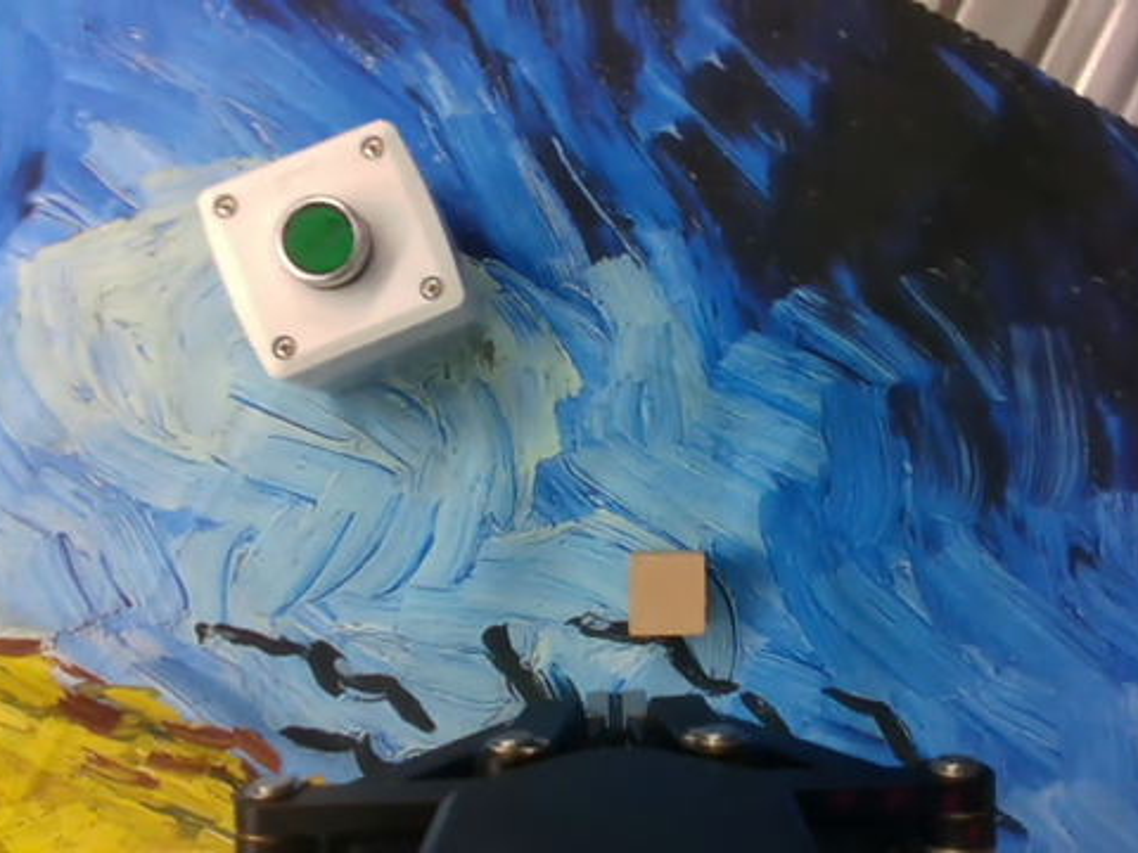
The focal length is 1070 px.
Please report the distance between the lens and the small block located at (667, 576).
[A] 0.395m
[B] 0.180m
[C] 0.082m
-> [A] 0.395m
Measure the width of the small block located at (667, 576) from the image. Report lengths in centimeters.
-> 2.7cm
